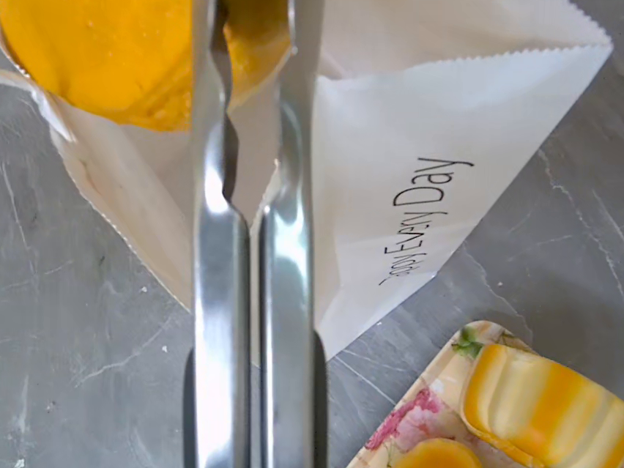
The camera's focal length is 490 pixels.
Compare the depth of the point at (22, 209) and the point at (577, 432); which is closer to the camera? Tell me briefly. The point at (577, 432), by the look of it.
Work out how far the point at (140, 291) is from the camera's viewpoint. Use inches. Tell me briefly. The point at (140, 291) sits about 15.6 in away.
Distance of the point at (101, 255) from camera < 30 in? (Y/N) Y.
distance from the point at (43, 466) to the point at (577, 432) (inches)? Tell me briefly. Around 14.7 in, point to point.
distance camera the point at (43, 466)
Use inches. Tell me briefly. It's 14.2 in away.
